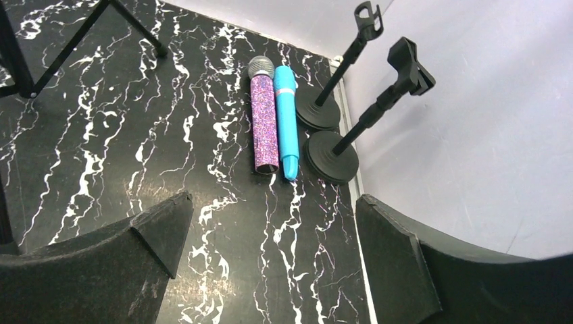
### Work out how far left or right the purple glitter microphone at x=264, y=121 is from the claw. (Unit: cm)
2.7 centimetres to the left to line up with the purple glitter microphone at x=264, y=121.

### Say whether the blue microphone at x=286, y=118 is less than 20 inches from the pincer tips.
Yes

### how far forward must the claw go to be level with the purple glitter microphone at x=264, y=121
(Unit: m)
0.282 metres ahead.

